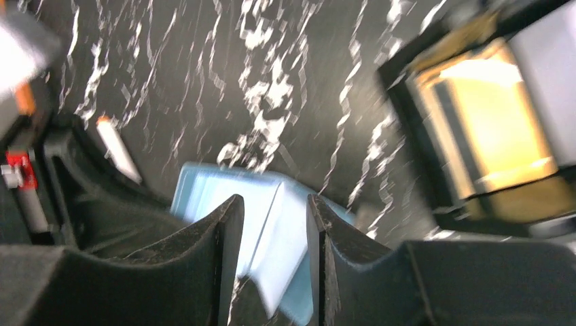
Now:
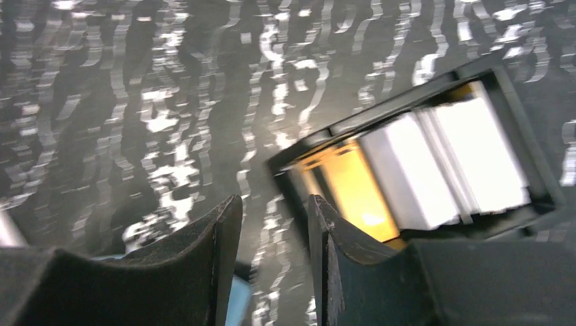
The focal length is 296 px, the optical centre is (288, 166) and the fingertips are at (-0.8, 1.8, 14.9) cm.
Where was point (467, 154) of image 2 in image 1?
out of view
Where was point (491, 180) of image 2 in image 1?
out of view
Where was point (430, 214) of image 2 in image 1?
out of view
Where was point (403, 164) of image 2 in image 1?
out of view
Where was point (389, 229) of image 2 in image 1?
[539, 165]
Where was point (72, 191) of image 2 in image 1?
[172, 111]
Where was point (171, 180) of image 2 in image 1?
[266, 100]
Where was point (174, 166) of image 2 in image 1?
[269, 85]
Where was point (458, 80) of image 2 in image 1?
out of view
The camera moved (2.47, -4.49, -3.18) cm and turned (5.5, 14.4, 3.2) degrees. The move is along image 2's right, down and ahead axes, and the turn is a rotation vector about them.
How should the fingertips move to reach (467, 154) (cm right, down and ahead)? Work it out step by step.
Same point in image 1: out of view, so can't triangulate
Depth: about 21.1 cm
Right of the camera = (x - centre x) * depth / focal length = (467 - 288) * 21.1 / 296 = 12.8 cm
Down from the camera = (y - centre y) * depth / focal length = (154 - 166) * 21.1 / 296 = -0.9 cm
From the fingertips = (right, down, depth) - fingertips = (12.8, -0.9, 21.1) - (-0.8, 1.8, 14.9) = (13.6, -2.7, 6.2) cm
Between the fingers? no
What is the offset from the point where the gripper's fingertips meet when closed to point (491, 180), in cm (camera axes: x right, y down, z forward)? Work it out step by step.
Same point in image 1: out of view, so can't triangulate
Depth: about 20.9 cm
Right of the camera: about 14.5 cm
Down from the camera: about 1.0 cm
From the fingertips = (right, down, depth) - fingertips = (14.5, 1.0, 20.9) - (-0.8, 1.8, 14.9) = (15.3, -0.8, 6.0) cm
Between the fingers? no
